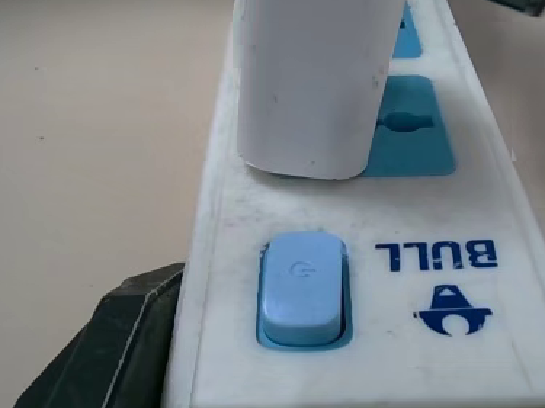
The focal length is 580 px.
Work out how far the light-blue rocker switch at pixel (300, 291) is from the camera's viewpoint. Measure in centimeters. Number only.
7.4
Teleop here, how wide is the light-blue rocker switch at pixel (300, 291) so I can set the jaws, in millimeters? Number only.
11
